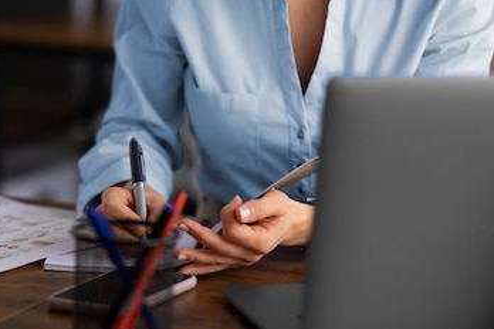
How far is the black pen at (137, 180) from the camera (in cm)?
144.2
